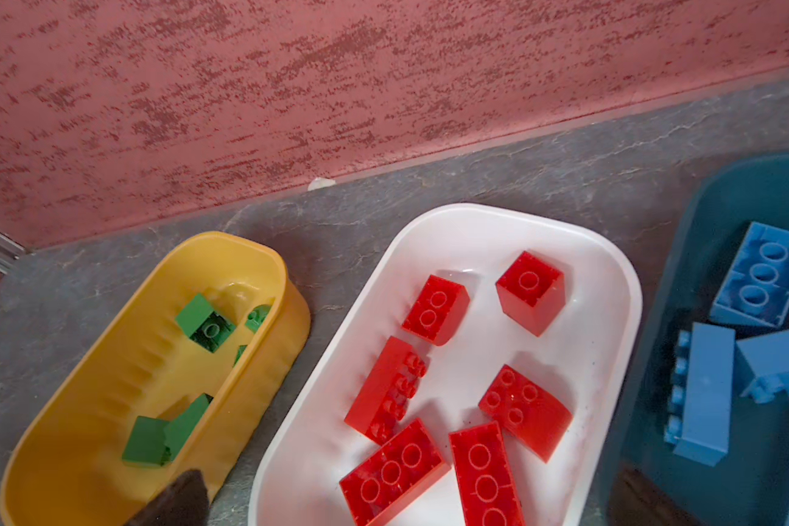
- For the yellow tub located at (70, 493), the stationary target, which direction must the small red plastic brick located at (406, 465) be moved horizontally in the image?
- Left.
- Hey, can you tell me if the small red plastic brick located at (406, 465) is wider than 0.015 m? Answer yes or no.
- Yes.
